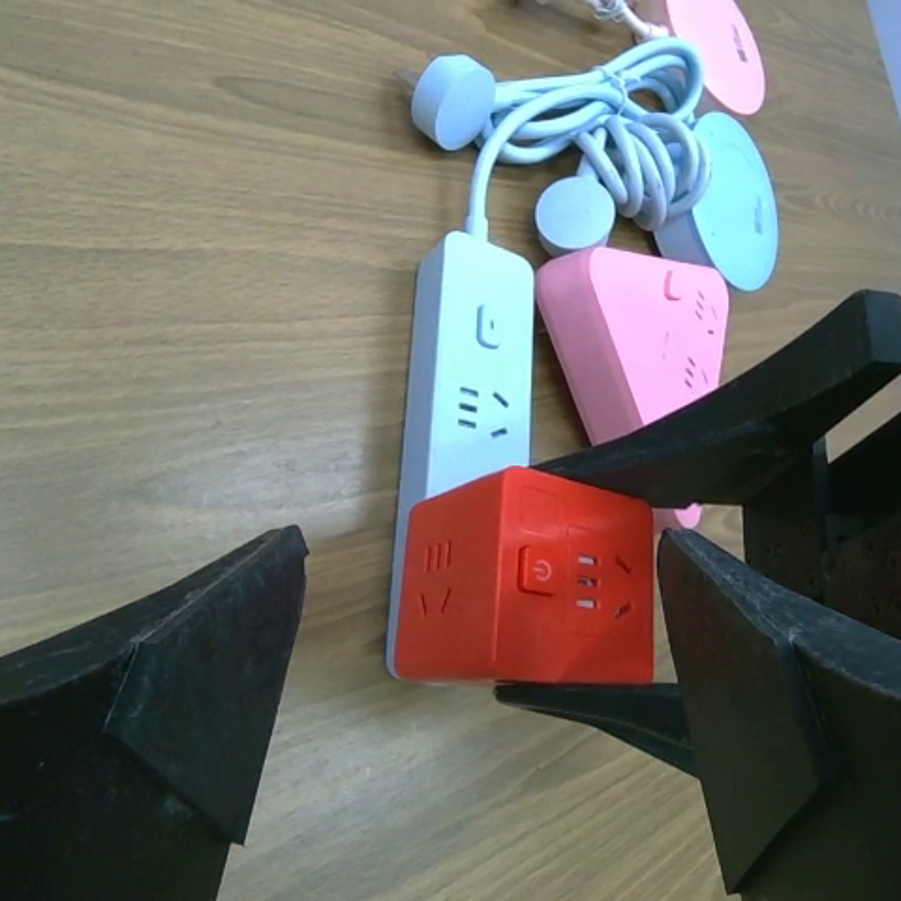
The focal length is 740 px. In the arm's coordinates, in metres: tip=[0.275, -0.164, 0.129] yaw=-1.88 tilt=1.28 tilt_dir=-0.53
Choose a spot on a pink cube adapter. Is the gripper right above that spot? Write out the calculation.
Pink cube adapter: at (637, 323)
Spot straight below the gripper: (269, 604)
Gap right in the picture ≈ 0.134 m
Gap up in the picture ≈ 0.127 m
Picture right, in the arm's axes = (cos(yaw), sin(yaw)) = (cos(-1.88), sin(-1.88)) = (-0.304, -0.953)
Picture up, in the arm's axes = (-sin(yaw), cos(yaw)) = (0.953, -0.304)
Move = gap right · picture right + gap up · picture up = 0.134 · (-0.304, -0.953) + 0.127 · (0.953, -0.304) = (0.080, -0.166) m
Goal = tip + move = (0.275, -0.164) + (0.080, -0.166) = (0.355, -0.330) m
Length of the move = √(0.080² + (-0.166)²) = 0.184 m
Lined up (within 0.02 m)? 0.184 ≥ 0.02, so no
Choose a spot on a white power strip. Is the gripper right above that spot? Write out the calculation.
White power strip: at (473, 301)
Spot straight below the gripper: (269, 604)
Gap right in the picture ≈ 0.058 m
Gap up in the picture ≈ 0.118 m
Picture right, in the arm's axes = (cos(yaw), sin(yaw)) = (cos(-1.88), sin(-1.88)) = (-0.304, -0.953)
Picture up, in the arm's axes = (-sin(yaw), cos(yaw)) = (0.953, -0.304)
Move = gap right · picture right + gap up · picture up = 0.058 · (-0.304, -0.953) + 0.118 · (0.953, -0.304) = (0.095, -0.091) m
Goal = tip + move = (0.275, -0.164) + (0.095, -0.091) = (0.370, -0.255) m
Length of the move = √(0.095² + (-0.091)²) = 0.132 m
Lined up (within 0.02 m)? 0.132 ≥ 0.02, so no
